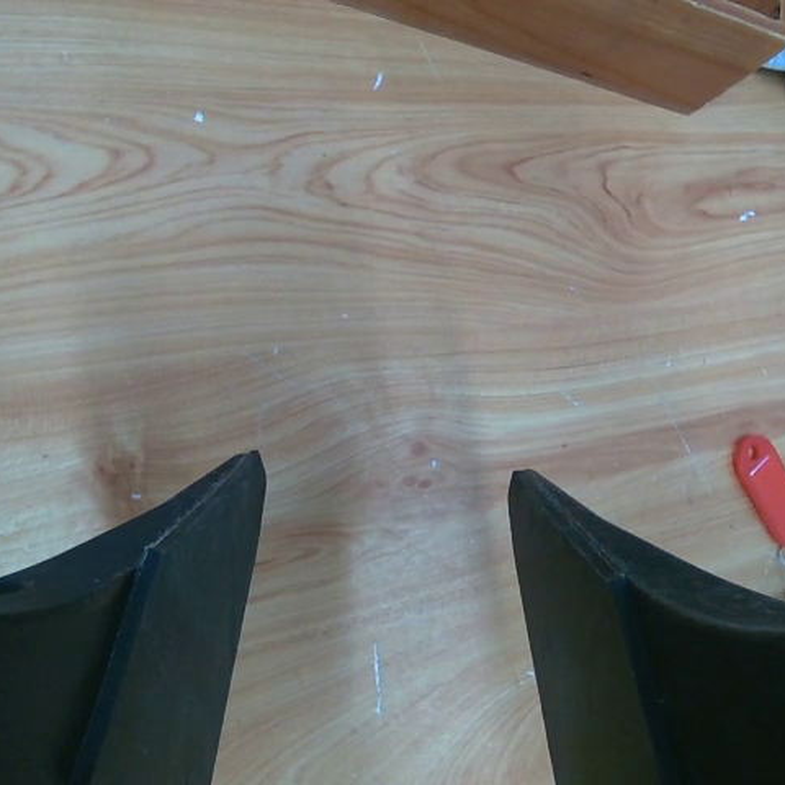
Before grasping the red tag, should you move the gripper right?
yes

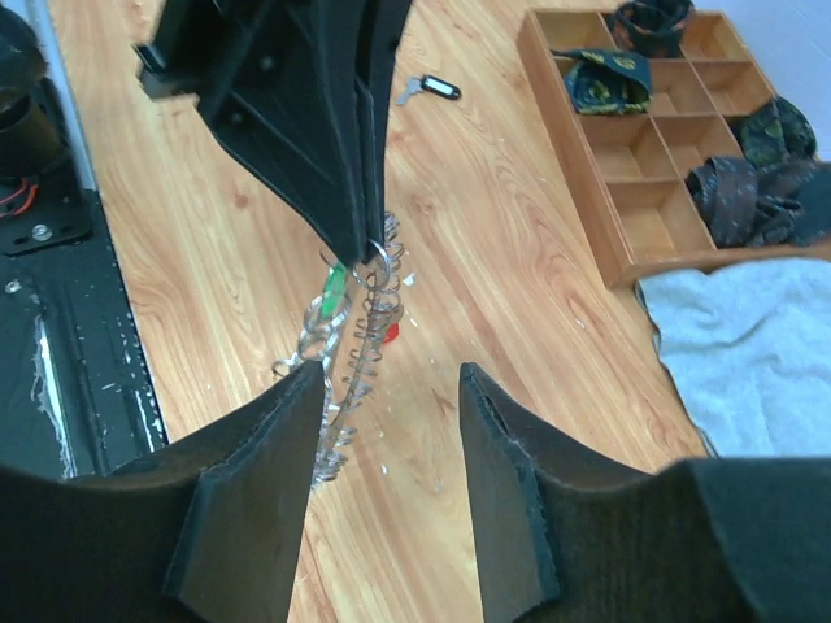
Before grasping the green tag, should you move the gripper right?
no

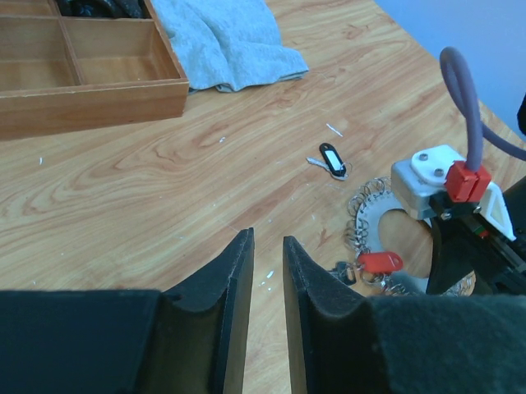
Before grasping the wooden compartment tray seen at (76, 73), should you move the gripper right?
no

